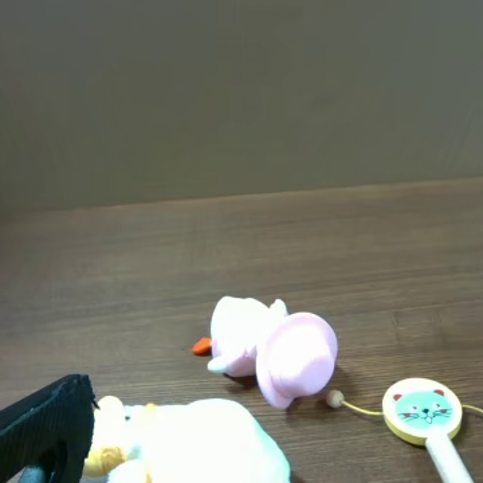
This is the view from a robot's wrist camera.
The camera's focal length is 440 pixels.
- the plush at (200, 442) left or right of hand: Left.
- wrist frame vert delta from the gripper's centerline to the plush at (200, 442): Down by 0.107 metres.
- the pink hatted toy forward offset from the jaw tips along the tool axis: 0.152 metres.
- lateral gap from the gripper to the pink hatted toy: Left by 0.021 metres.
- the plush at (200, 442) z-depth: 0.210 metres.
